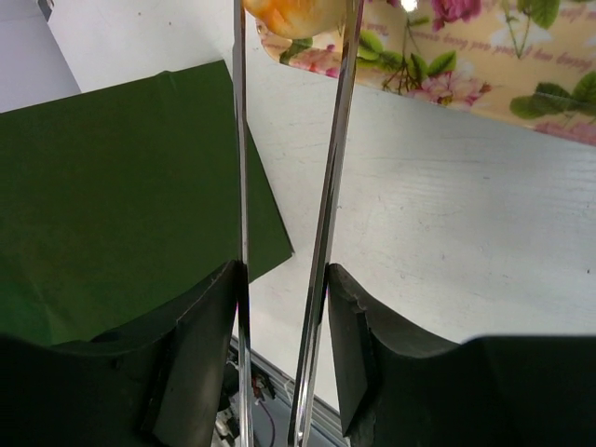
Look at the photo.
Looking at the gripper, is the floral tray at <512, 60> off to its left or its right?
right
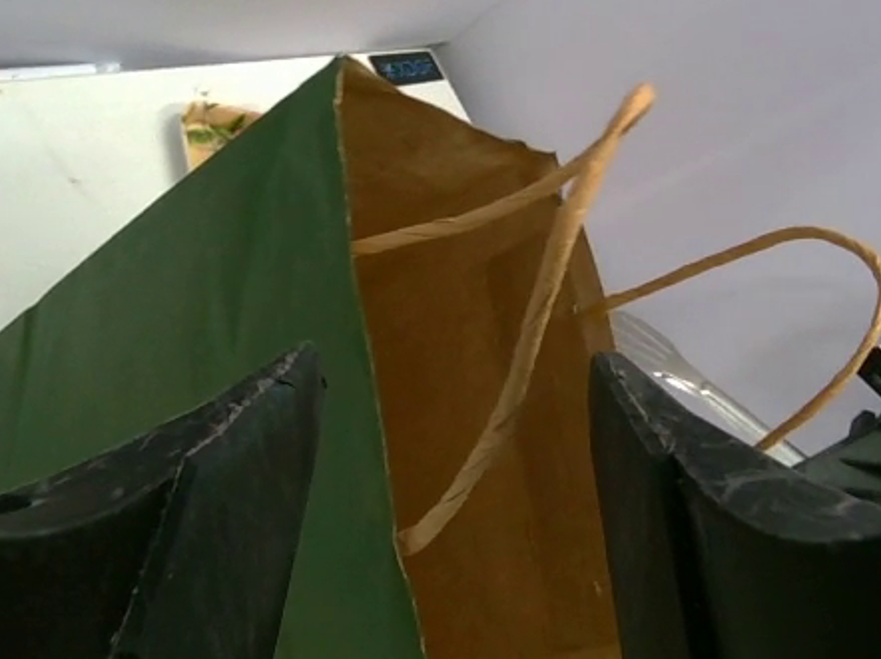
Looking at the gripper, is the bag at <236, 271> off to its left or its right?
left
